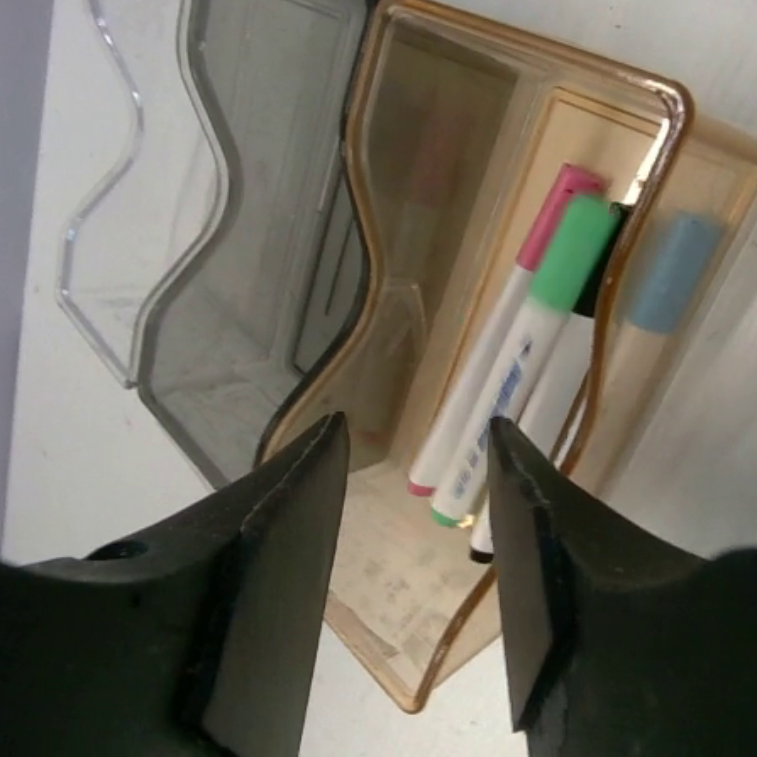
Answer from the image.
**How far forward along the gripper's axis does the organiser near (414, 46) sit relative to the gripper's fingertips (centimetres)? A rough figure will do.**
8 centimetres

